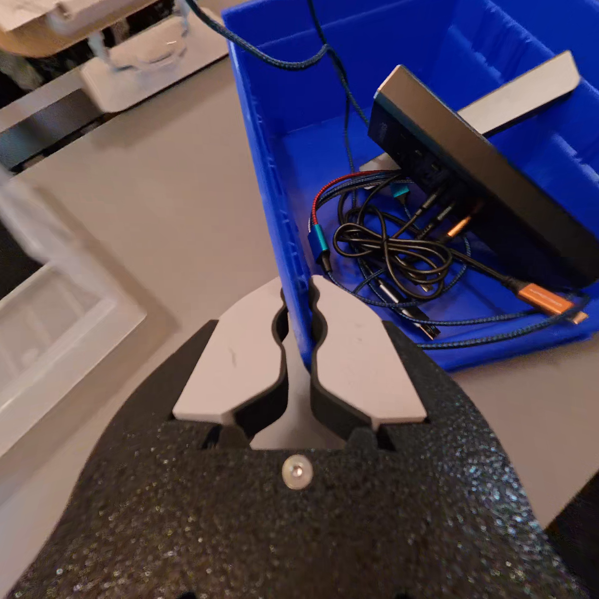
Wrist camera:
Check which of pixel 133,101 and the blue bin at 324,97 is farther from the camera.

pixel 133,101

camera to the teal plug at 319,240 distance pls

181 mm

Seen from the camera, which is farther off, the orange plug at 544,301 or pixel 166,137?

pixel 166,137

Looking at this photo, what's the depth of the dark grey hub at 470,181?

147 mm

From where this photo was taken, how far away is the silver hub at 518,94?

163 mm

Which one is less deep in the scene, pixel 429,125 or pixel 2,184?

pixel 429,125

